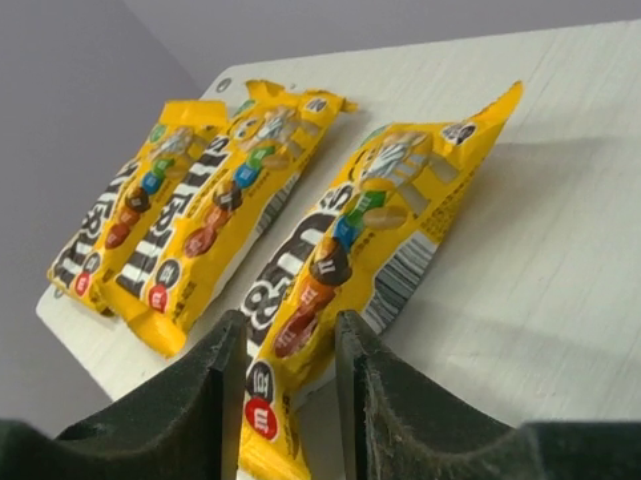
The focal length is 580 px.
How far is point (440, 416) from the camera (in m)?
0.079
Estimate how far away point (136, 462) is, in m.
0.050
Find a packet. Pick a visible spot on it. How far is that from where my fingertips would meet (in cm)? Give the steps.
Where the fingertips would meet: pixel (290, 321), depth ≈ 15.0 cm
Packet: pixel (354, 255), depth ≈ 15.6 cm
Ahead = object depth − fingertip depth = 15.6 − 15.0 = 0.6 cm
Right of the fingertips ≈ 1.7 cm
Down from the fingertips ≈ -1.7 cm
Total distance = √(ahead² + right² + down²) = √(0.6² + 1.7² + (-1.7)²) = 2.5 cm
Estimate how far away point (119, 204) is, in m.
0.284
